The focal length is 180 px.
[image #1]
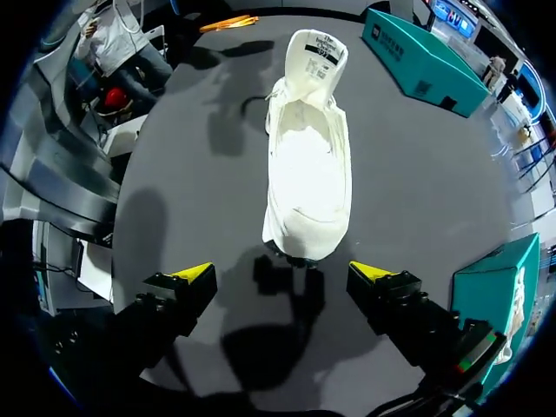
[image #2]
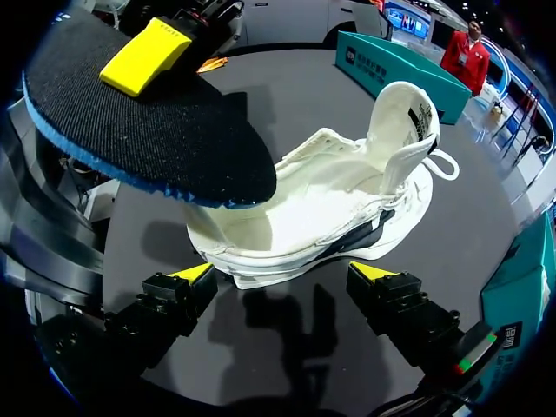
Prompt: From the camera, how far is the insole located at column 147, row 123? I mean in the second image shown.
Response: 0.043 m

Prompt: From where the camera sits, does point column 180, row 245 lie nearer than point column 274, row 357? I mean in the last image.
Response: no

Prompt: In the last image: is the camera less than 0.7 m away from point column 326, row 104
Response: yes

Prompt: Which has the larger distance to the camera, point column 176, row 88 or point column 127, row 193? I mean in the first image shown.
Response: point column 176, row 88

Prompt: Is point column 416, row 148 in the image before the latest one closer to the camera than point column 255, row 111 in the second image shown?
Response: yes

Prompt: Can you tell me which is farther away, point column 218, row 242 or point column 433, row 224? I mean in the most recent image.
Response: point column 433, row 224

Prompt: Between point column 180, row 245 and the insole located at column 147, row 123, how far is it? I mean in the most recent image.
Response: 0.208 m

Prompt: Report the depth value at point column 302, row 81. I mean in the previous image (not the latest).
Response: 0.172 m

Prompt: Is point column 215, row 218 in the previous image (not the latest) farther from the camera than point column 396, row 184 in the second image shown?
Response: yes

